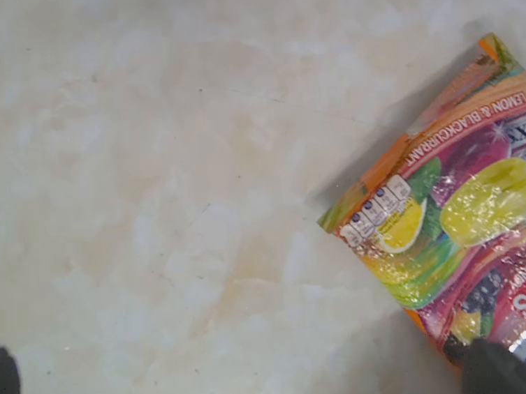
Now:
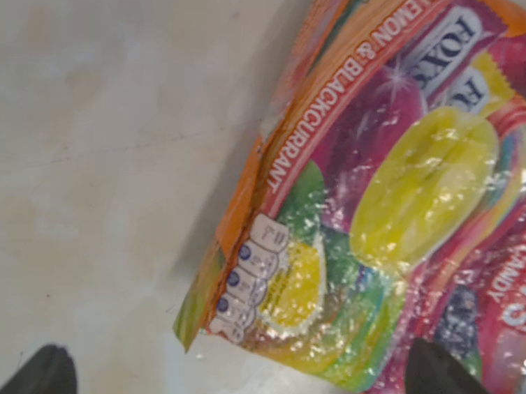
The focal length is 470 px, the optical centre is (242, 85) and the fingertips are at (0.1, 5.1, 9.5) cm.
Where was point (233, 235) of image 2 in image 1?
[377, 180]
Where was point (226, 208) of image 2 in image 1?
[371, 167]
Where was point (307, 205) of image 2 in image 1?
[426, 181]
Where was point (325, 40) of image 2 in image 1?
[464, 96]
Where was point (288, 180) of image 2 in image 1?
[420, 162]
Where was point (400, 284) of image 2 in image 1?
[461, 252]
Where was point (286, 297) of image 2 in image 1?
[395, 228]
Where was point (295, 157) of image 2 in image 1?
[428, 151]
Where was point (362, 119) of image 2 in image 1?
[472, 146]
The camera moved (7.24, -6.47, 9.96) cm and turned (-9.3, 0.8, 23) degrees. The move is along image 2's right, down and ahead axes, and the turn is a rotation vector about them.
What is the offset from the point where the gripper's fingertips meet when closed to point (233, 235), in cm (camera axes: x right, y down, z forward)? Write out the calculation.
Match in image 1: (377, 180)
Lens distortion: small
With the camera's turn undone = (377, 180) rotated by (9.3, -0.8, -23) degrees = (380, 46)
Disparity in y = 46 − 235 = -189 px
Pixels from centre = 46 − 85 = -39 px
Depth = (focal length × move down − pixels from centre × move ahead) ÷ disparity = (470 × (-6.47) − (-39) × 9.96) ÷ (-189) = (-3040.9 − (-388.44)) ÷ (-189) = -2652.46 ÷ (-189) = 14.0 cm
Right of the camera ≈ -0.3 cm
Down from the camera ≈ 4.1 cm
From the fingertips = (right, down, depth) − fingertips = (-0.3, 4.1, 14.0) − (0.1, 5.1, 9.5) = (-0.4, -1.0, 4.5) cm
Would the fingertips close on that exact spot? no
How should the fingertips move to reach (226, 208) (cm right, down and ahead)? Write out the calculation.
Match in image 1: (371, 167)
Lens distortion: small
With the camera's turn undone = (371, 167) rotated by (9.3, -0.8, -23) degrees = (370, 37)
Disparity in y = 37 − 208 = -171 px
Pixels from centre = 37 − 85 = -48 px
Depth = (focal length × move down − pixels from centre × move ahead) ÷ disparity = (470 × (-6.47) − (-48) × 9.96) ÷ (-171) = (-3040.9 − (-478.08)) ÷ (-171) = -2562.82 ÷ (-171) = 15.0 cm
Right of the camera ≈ -0.5 cm
Down from the camera ≈ 3.6 cm
From the fingertips = (right, down, depth) − fingertips = (-0.5, 3.6, 15.0) − (0.1, 5.1, 9.5) = (-0.6, -1.5, 5.5) cm
Would the fingertips close on that exact spot? no
